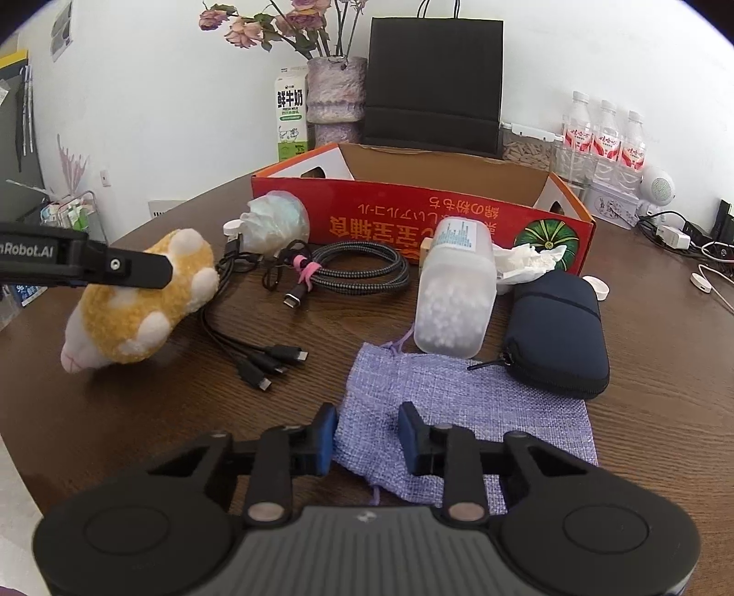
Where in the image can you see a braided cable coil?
(358, 266)

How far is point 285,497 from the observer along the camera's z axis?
6.1 centimetres

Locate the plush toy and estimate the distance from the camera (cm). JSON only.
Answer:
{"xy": [138, 317], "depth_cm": 15.6}

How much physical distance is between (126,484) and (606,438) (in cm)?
22.1

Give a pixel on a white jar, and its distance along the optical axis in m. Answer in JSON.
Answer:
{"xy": [454, 298], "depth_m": 0.186}

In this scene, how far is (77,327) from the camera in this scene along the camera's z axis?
0.15 m

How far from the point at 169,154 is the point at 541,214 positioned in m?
1.21

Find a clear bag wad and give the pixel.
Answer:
(275, 220)

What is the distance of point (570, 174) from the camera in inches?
18.42

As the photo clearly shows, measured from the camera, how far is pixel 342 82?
21.03 inches

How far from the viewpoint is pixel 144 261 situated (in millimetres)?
144

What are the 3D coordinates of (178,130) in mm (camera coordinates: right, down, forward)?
(-630, -665, 858)

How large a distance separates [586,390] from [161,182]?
1.38m

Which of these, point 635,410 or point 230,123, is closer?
point 635,410

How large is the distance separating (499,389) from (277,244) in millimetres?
210

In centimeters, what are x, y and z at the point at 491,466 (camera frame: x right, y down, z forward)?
(3.5, 3.9, 8.8)

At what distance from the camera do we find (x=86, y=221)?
3.919ft

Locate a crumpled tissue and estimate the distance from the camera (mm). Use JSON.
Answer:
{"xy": [528, 262], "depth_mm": 223}

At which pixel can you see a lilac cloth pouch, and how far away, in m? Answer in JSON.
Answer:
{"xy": [459, 404], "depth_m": 0.170}

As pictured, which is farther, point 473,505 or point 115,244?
point 115,244

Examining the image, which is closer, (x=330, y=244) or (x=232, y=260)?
(x=232, y=260)

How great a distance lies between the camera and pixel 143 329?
15.9cm

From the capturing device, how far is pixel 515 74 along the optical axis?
49.0cm
